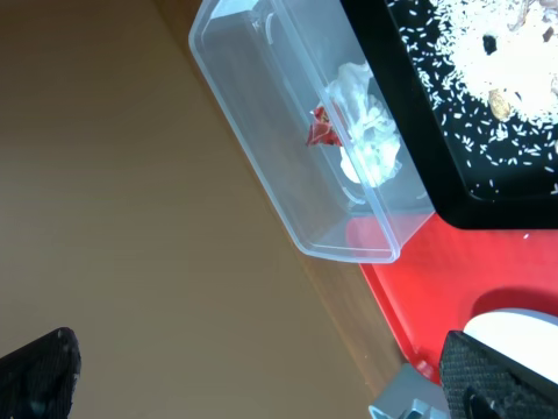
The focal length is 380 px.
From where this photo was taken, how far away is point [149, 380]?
about 0.626m

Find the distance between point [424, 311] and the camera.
about 0.544m

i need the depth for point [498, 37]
about 0.296m

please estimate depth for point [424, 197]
about 0.412m

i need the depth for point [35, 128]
about 0.564m

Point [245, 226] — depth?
about 0.730m

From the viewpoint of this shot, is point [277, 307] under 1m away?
yes

